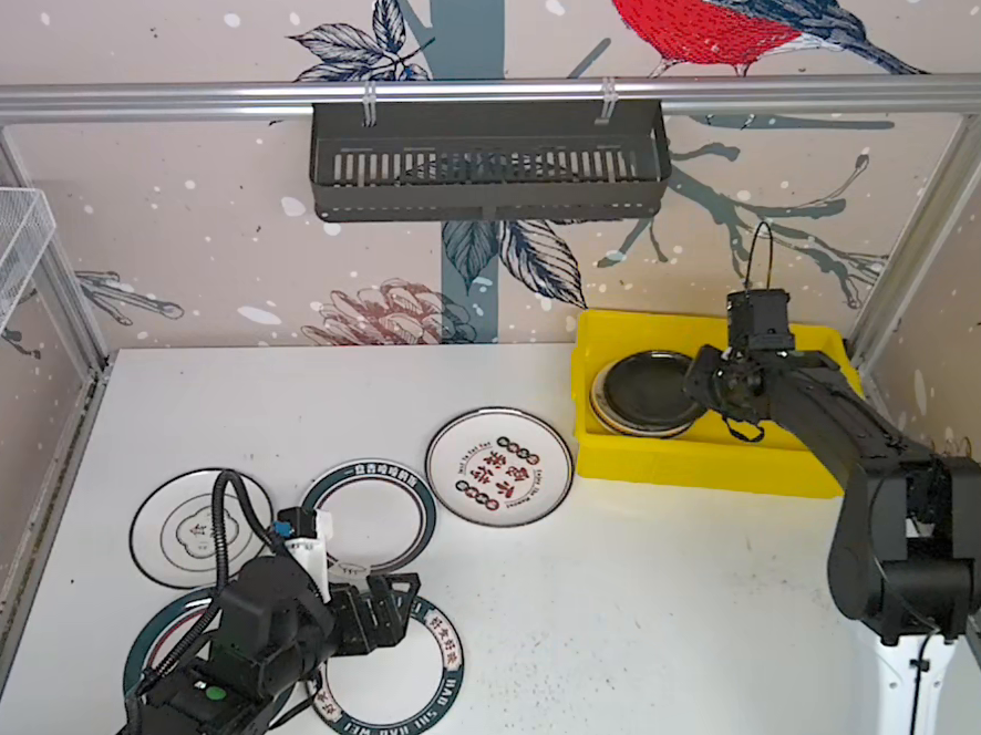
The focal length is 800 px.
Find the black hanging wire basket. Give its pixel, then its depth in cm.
(495, 159), 109.3 cm
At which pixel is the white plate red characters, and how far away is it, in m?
(494, 466), 1.104 m
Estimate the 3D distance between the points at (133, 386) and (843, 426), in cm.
97.8
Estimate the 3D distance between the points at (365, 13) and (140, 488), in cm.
66.0
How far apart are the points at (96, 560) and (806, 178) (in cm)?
105.0
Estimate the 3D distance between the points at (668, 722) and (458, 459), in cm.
42.1
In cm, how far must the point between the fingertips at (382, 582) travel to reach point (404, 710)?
14.9
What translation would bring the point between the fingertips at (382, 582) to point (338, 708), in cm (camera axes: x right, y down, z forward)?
-5.0, 14.3, 2.7
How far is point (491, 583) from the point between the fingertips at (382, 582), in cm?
19.0
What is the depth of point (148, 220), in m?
1.111
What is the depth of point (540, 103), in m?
0.968
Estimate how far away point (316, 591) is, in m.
0.776
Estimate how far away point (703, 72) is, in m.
0.977
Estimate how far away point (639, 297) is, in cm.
123.1
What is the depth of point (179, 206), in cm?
111.1
